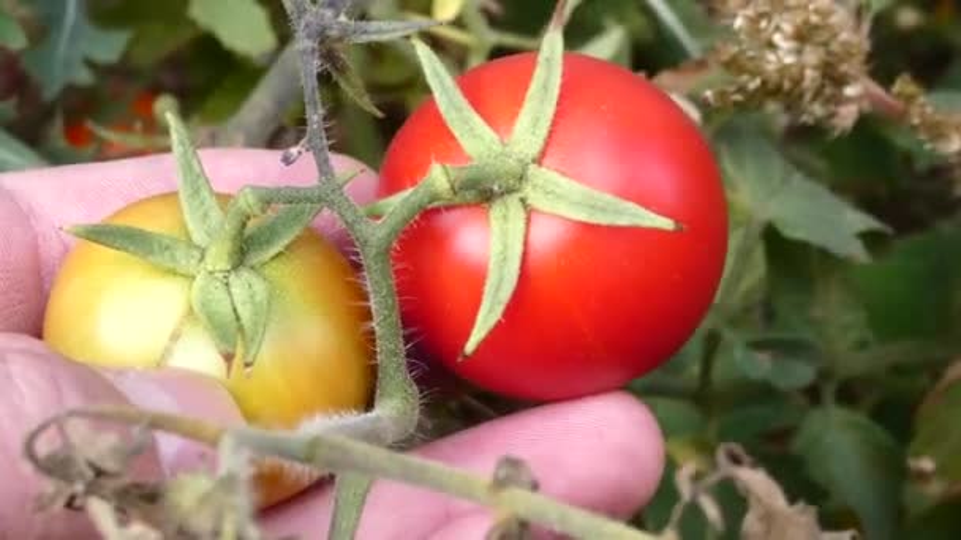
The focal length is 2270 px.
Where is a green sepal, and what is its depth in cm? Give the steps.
Location: (500, 266)
Endpoints: (471, 354), (516, 195)
Apparent size = sqrt((516 - 471)^2 + (354 - 195)^2) = 165 px
Physical size: about 2.4 cm
Depth = focal length * physical size / apparent size = 2270 * 2.4 / 165 = 33.0 cm
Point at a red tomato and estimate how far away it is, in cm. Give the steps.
Location: (566, 262)
Endpoints: (465, 376), (667, 98)
Apparent size = sqrt((667 - 465)^2 + (376 - 98)^2) = 344 px
Physical size: about 5.1 cm
Depth = focal length * physical size / apparent size = 2270 * 5.1 / 344 = 33.7 cm
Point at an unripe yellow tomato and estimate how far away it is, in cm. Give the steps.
Location: (176, 338)
Endpoints: (56, 278), (372, 373)
Apparent size = sqrt((372 - 56)^2 + (373 - 278)^2) = 330 px
Physical size: about 4.8 cm
Depth = focal length * physical size / apparent size = 2270 * 4.8 / 330 = 33.0 cm
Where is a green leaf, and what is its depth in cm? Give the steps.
Location: (791, 196)
Endpoints: (719, 141), (868, 256)
Apparent size = sqrt((868 - 719)^2 + (256 - 141)^2) = 188 px
Physical size: about 3.5 cm
Depth = focal length * physical size / apparent size = 2270 * 3.5 / 188 = 42.3 cm
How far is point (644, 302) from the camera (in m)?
0.332
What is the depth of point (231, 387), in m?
0.324
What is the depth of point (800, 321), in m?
0.436
